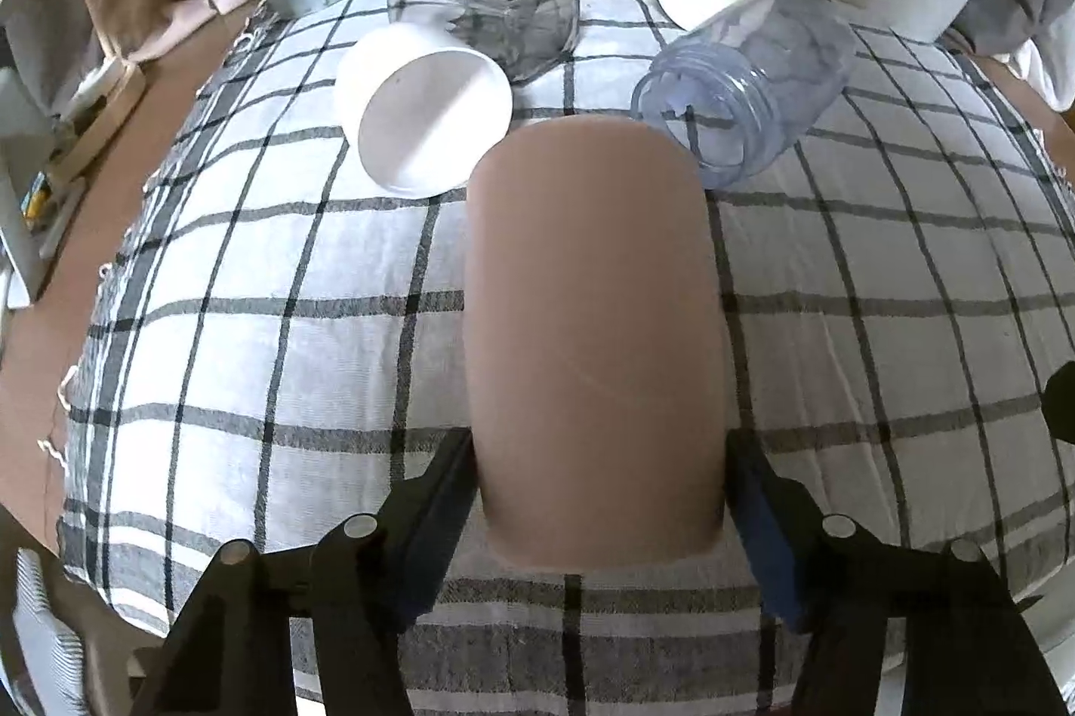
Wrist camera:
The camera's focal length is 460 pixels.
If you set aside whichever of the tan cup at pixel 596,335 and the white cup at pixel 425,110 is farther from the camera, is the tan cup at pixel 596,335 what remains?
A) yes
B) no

A

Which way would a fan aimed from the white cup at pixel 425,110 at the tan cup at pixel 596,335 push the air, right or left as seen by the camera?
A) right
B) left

A

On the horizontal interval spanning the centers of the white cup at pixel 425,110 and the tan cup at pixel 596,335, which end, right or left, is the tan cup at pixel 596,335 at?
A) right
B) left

A

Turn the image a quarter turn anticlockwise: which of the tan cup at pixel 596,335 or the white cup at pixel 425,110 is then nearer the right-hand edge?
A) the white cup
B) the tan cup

B

